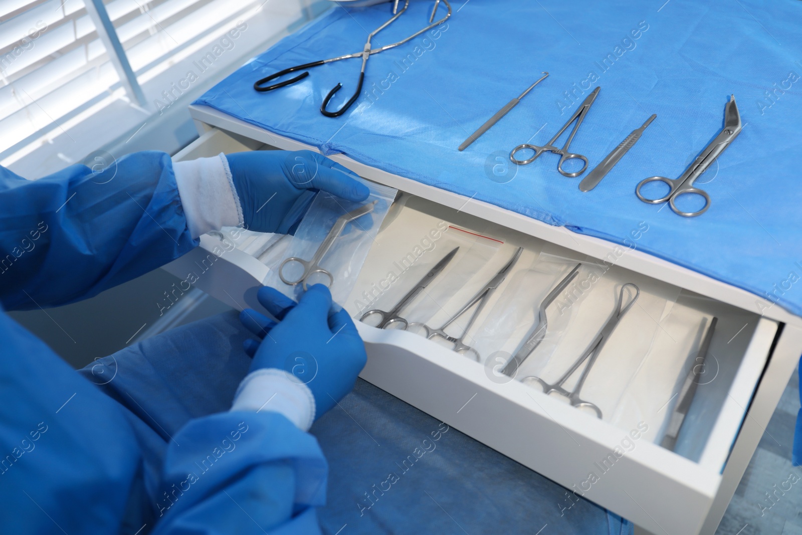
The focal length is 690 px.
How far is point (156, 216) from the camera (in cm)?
69.4
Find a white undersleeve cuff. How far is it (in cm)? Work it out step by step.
Location: (208, 194)
Opposite edges: (196, 160), (219, 229)
Apparent size = √((219 − 196)² + (229 − 160)²) = 73 px
True size ≈ 7.7 cm
Distance = focal length × true size ÷ apparent size = 690 × 7.7 ÷ 73 = 72.8 cm
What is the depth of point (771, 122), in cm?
69.0
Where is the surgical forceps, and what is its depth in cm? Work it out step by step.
Location: (592, 359)
Opposite edges: (563, 394), (635, 286)
Apparent size = √((635 − 563)² + (394 − 286)²) = 130 px
True size ≈ 12.4 cm
Distance = focal length × true size ÷ apparent size = 690 × 12.4 ÷ 130 = 65.8 cm
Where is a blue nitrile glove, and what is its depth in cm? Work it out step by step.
Location: (286, 186)
Opposite edges: (236, 189), (367, 186)
Apparent size = √((367 − 236)² + (189 − 186)²) = 131 px
True size ≈ 13.7 cm
Distance = focal length × true size ÷ apparent size = 690 × 13.7 ÷ 131 = 72.2 cm
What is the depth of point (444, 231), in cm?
79.7
